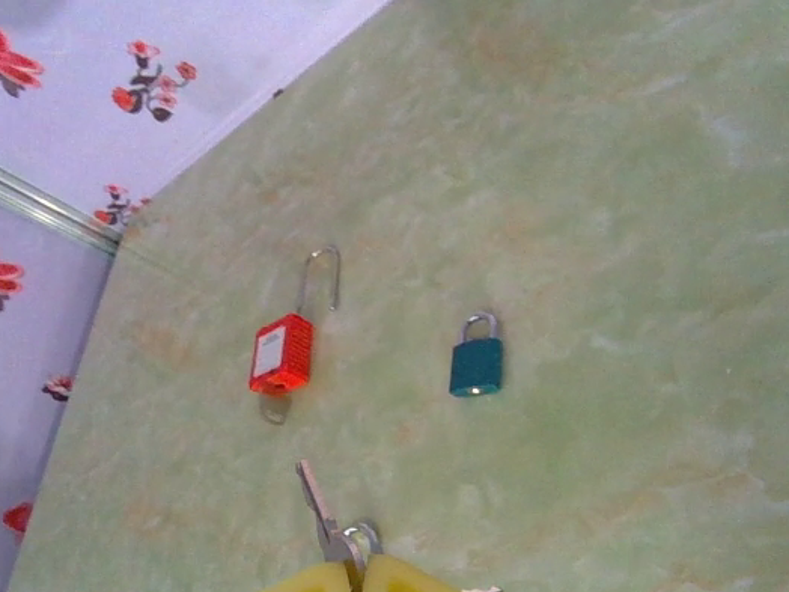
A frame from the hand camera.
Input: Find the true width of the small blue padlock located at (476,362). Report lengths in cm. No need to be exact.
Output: 2 cm.
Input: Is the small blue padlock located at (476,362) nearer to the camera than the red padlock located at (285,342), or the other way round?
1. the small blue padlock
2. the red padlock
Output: 1. the small blue padlock
